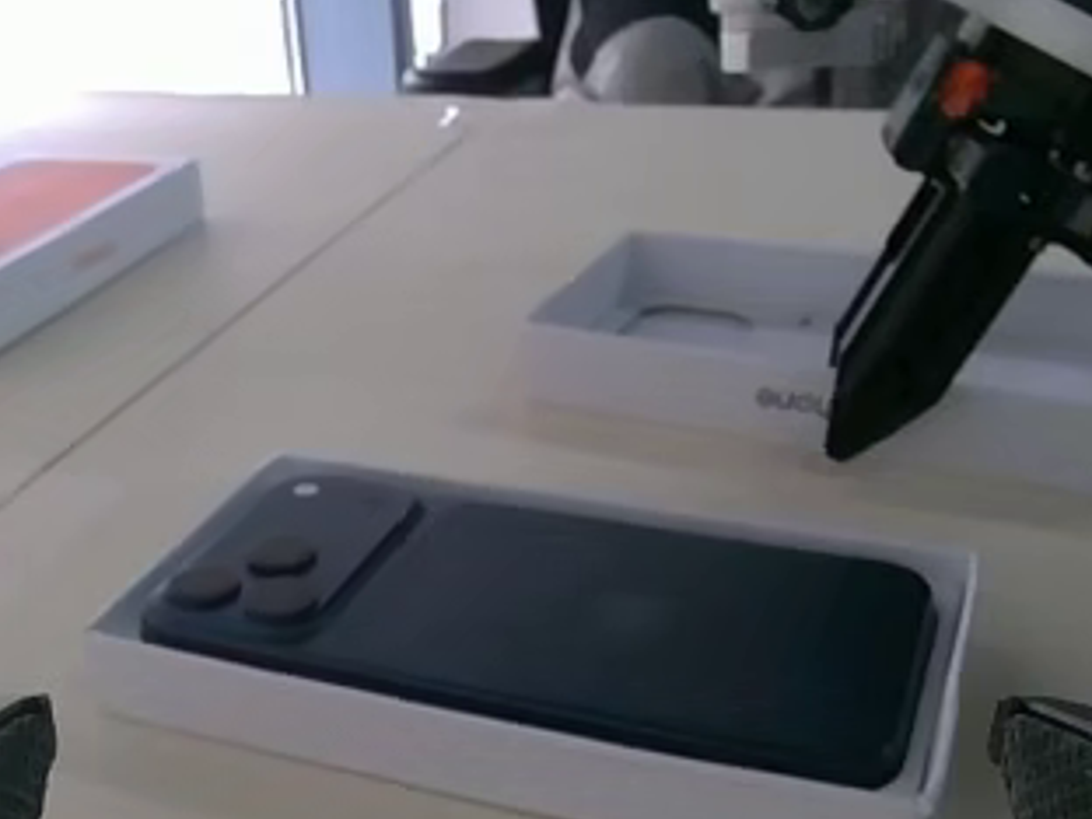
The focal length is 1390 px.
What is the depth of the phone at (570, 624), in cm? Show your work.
Physical span ≈ 15.1 cm
Endpoints: (190, 561), (922, 683)
Span in pixels = √((922 − 190)² + (683 − 561)²) = 742 px
Depth = focal length × physical span / span in pixels = 1390 × 15.1 / 742 = 28.3 cm
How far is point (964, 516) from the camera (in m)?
0.342
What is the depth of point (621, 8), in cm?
96.1
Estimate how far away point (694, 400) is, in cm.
39.2
